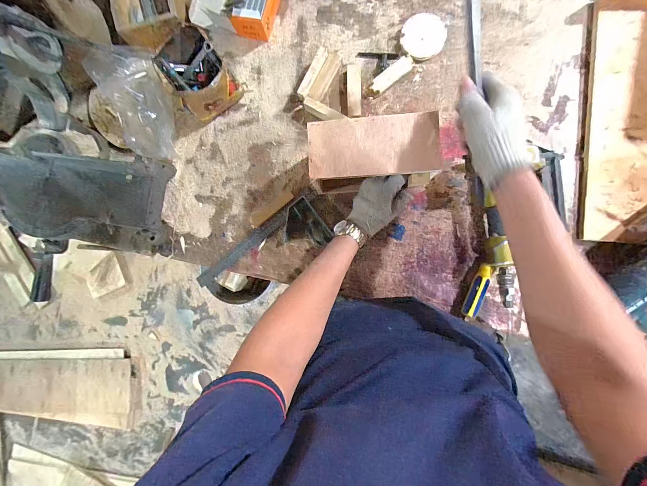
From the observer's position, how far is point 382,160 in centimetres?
42.5

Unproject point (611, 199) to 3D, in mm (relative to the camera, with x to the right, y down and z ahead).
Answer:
(480, -72, 478)

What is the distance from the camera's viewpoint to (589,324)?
0.931 ft

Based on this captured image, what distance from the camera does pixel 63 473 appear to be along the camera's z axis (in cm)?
140.6

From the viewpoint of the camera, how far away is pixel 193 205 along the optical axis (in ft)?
1.884

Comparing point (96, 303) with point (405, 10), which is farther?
point (96, 303)

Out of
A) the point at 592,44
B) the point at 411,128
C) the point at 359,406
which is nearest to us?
the point at 359,406

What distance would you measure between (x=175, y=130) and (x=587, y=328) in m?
0.691

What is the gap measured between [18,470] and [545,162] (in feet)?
8.048

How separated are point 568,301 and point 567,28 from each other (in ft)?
1.673

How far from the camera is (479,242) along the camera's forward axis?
0.511 meters

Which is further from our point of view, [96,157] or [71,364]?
[71,364]

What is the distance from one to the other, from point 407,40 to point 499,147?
33.1 cm

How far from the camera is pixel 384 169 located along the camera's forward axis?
42.6cm

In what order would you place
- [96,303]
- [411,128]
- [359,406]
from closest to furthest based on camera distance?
[359,406] < [411,128] < [96,303]

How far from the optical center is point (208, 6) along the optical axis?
1.811ft

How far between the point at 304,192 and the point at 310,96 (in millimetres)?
178

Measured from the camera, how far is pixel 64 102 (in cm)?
53.3

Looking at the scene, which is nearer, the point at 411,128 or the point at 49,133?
the point at 411,128

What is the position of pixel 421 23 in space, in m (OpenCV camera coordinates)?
(0.178, -0.396, 0.519)

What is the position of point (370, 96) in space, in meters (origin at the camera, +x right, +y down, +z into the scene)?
(0.088, -0.275, 0.540)

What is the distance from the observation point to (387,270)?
53.2 cm

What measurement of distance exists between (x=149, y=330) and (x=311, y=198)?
1252mm
